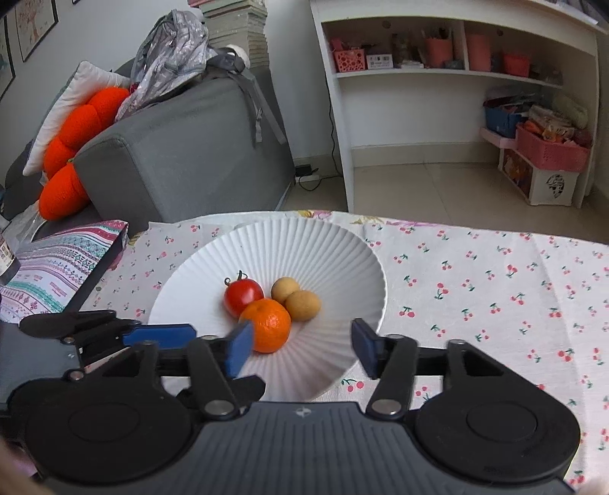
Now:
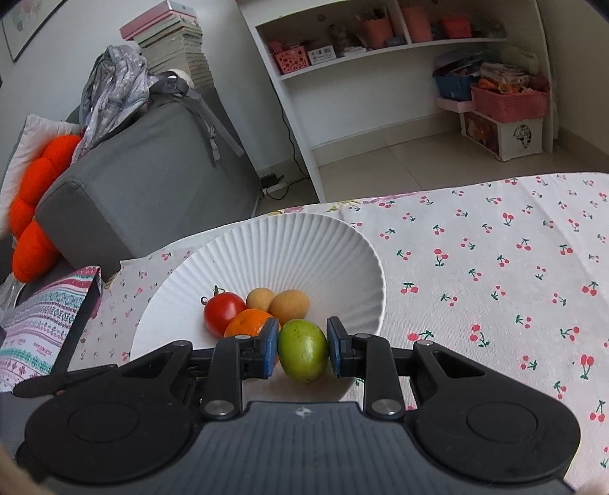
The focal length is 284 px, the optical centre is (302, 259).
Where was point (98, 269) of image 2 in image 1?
[126, 224]
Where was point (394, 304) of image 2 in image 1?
[389, 323]
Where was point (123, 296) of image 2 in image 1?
[146, 256]
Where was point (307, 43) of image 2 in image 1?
[368, 47]
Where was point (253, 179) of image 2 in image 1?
[289, 166]
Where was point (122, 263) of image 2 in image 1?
[150, 224]
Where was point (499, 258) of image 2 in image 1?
[493, 305]
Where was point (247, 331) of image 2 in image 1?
[261, 318]
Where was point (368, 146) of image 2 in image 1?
[406, 159]
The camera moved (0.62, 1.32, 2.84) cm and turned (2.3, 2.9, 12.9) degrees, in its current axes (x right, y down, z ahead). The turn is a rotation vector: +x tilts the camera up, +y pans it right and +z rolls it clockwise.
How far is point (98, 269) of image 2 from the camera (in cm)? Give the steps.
Same point in image 1: (126, 224)
Lens distortion: too large to triangulate
Depth ≈ 39.1 cm
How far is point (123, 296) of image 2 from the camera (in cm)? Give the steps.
Same point in image 1: (146, 256)
Lens distortion: too large to triangulate
Depth ≈ 35.8 cm
